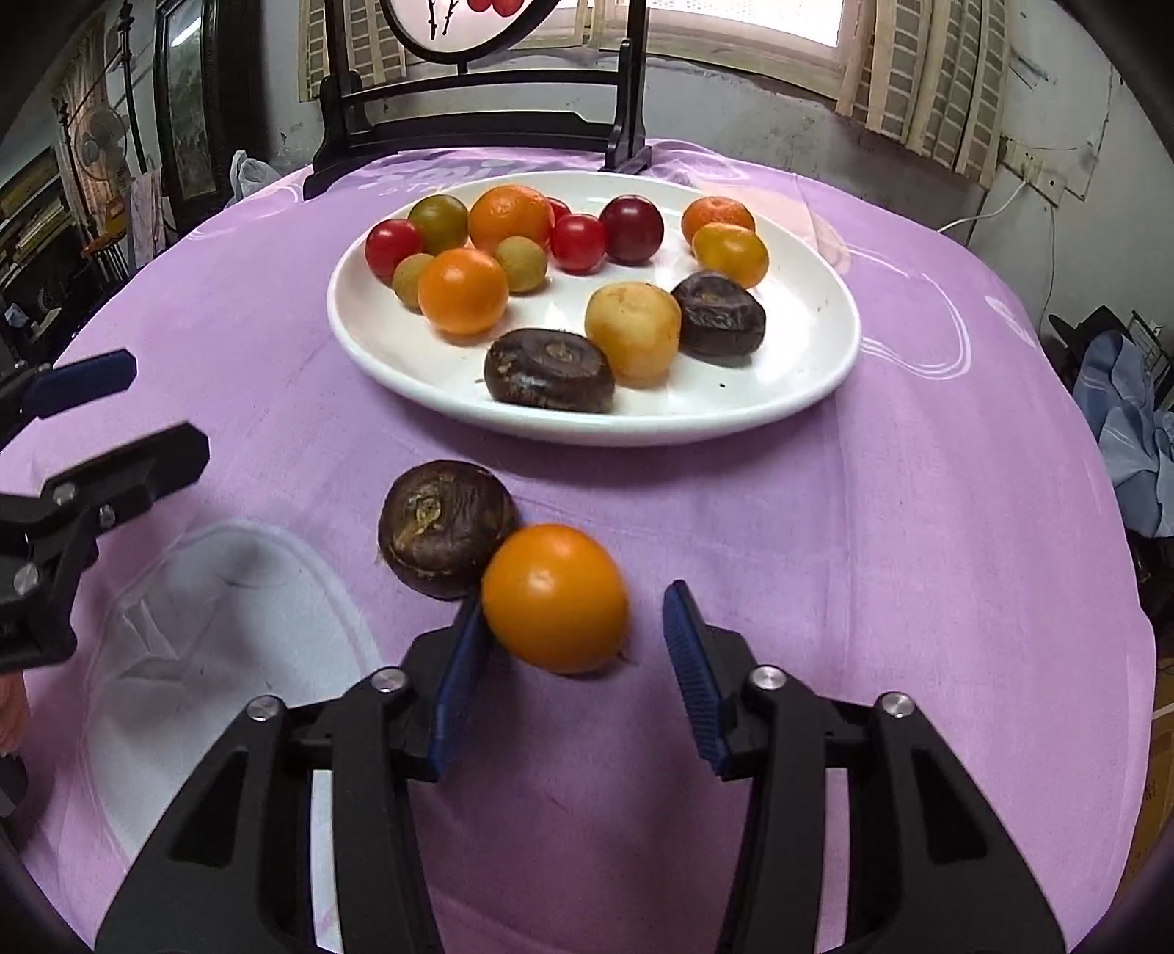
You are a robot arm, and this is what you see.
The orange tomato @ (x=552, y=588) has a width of four centimetres.
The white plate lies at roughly eighteen centimetres from the camera.
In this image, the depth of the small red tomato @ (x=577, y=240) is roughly twenty-one centimetres.
